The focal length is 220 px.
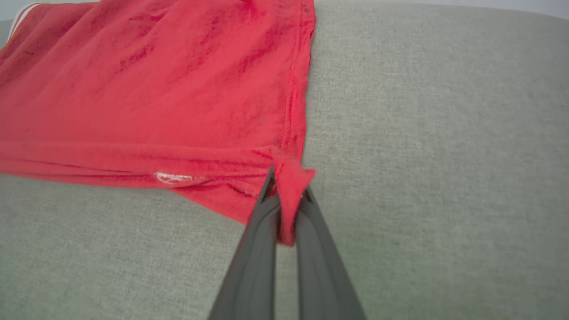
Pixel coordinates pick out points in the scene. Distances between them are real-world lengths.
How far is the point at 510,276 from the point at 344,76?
174 millimetres

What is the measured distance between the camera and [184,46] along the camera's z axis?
0.672 ft

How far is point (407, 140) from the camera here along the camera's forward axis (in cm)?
15.5

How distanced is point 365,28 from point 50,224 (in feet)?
1.033

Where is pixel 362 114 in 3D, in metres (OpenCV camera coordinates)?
(0.061, -0.033, 0.167)

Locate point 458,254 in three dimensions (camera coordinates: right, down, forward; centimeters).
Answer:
(10.2, 5.7, 12.3)

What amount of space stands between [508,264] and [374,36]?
209 millimetres

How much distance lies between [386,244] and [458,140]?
9.5 centimetres

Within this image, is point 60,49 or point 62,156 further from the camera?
point 60,49

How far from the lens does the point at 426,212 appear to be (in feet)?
0.437

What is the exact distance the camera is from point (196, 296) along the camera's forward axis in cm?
12.1

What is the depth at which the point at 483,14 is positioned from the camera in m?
0.226

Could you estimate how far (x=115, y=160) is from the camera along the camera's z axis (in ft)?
0.507

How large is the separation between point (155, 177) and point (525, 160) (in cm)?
25.9

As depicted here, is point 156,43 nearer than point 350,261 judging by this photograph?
No

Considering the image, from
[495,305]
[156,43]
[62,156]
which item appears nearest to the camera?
[495,305]

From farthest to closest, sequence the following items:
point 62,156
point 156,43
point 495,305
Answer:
point 156,43
point 62,156
point 495,305

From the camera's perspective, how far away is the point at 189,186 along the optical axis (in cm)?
14.7

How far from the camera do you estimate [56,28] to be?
9.00 inches

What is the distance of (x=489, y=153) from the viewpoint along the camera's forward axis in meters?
0.148

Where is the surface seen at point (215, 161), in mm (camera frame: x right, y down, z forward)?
(-46, 2, 147)

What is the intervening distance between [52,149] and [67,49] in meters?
0.125

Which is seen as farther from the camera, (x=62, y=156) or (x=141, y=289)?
(x=62, y=156)
